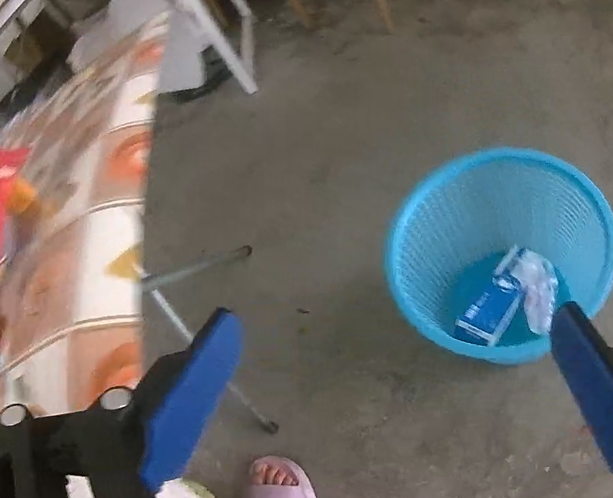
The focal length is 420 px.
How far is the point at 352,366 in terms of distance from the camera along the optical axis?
2.091ft

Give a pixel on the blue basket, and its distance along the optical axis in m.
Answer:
(503, 255), 0.547 m

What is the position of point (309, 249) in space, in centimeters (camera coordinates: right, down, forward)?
(0.6, 0.0, 79.3)

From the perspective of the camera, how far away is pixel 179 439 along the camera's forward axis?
75mm

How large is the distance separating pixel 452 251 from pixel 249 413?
1.437ft

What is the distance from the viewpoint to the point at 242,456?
2.143 ft

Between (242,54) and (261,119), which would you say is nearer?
(261,119)

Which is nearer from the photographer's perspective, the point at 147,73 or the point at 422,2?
the point at 147,73

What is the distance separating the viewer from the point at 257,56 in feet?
4.308

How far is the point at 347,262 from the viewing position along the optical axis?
2.409 feet

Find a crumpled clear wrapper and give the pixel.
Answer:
(537, 289)

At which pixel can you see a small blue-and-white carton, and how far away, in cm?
(488, 310), 47.0 cm

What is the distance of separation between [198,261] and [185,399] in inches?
33.86

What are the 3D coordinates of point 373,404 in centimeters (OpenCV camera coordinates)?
(9.1, 23.4, 59.0)

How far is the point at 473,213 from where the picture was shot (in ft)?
1.655

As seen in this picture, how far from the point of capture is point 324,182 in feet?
2.818

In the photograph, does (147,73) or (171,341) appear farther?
(171,341)

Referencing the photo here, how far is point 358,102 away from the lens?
936 mm

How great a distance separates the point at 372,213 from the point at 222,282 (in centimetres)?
34.1

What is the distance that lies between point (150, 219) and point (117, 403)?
3.684 feet
